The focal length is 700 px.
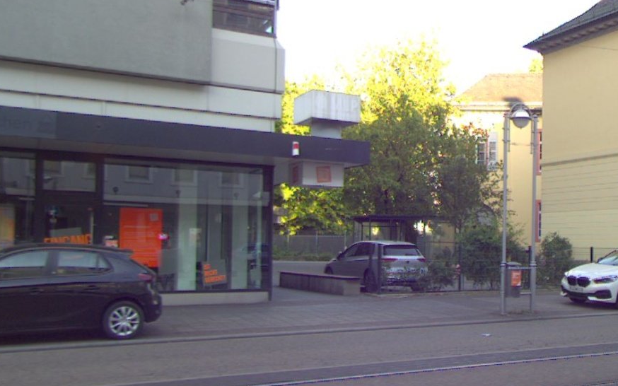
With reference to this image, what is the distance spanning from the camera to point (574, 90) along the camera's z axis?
24833 mm

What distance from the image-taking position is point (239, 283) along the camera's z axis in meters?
18.6

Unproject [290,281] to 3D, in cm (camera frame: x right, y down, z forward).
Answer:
(-53, 265, 2182)

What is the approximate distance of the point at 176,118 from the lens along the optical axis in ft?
53.9

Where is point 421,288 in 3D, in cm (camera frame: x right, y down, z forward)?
(304, 248, 1845)

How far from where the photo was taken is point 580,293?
15990 mm

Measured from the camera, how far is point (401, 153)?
33721 millimetres

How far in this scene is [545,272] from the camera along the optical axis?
20753 millimetres

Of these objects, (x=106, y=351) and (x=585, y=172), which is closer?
(x=106, y=351)

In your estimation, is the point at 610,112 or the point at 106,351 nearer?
the point at 106,351

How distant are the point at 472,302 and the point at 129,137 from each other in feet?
26.6

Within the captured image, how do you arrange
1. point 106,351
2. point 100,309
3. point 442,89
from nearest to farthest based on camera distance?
point 106,351 < point 100,309 < point 442,89

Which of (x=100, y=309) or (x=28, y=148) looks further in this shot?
(x=28, y=148)

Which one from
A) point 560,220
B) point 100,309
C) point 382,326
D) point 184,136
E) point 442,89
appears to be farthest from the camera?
point 442,89

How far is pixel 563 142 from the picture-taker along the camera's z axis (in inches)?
994

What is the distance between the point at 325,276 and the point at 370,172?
1379 centimetres

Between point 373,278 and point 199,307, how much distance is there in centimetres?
523

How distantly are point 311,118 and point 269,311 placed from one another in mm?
4497

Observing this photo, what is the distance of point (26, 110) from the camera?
44.0 feet

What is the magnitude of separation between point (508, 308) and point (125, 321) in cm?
795

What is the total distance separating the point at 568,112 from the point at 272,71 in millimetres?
13120

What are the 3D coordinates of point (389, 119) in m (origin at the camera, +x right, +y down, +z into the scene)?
(3.92, -3.38, 33.47)

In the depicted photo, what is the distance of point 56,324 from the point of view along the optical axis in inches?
446
